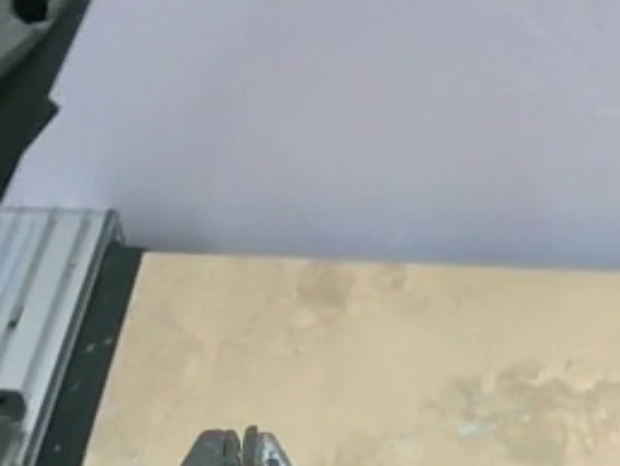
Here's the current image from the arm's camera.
Of point (x=508, y=212) and point (x=556, y=407), the one farther from the camera is point (x=508, y=212).
Seen from the camera, point (x=123, y=402) lies at a depth of 65cm.
Measured from the camera, point (x=344, y=385) is 66cm away.
The real-world distance between point (x=517, y=392) and point (x=366, y=78) is approximately 24cm.
The camera is separated from point (x=517, y=392) by 65cm.
In camera coordinates, point (x=366, y=78) has a depth of 68cm.
